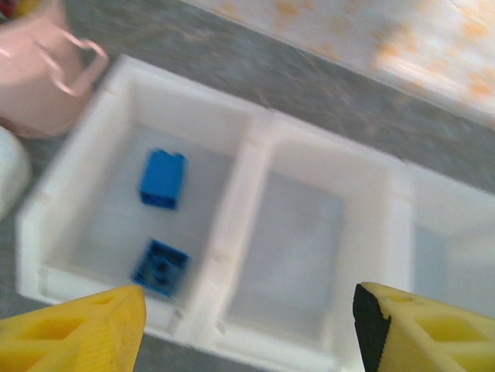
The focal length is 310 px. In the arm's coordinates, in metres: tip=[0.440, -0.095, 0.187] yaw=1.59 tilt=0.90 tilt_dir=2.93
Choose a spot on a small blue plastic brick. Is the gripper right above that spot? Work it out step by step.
Small blue plastic brick: at (160, 186)
Going straight down, the gripper lands at: (203, 311)
Error right in the image: about -0.036 m
Error up in the image: about 0.094 m
Image right, in the arm's axes = (cos(yaw), sin(yaw)) = (cos(1.59), sin(1.59)) = (-0.019, 1.000)
Image up, in the arm's axes = (-sin(yaw), cos(yaw)) = (-1.000, -0.019)
Move = error right * image right + error up * image up = -0.036 * (-0.019, 1.000) + 0.094 * (-1.000, -0.019) = (-0.093, -0.038) m
Goal = tip + move = (0.440, -0.095) + (-0.093, -0.038) = (0.347, -0.133) m
Length of the move = sqrt((-0.093)^2 + (-0.038)^2) = 0.100 m
Lined up (within 0.02 m)? 0.100 >= 0.02, so no
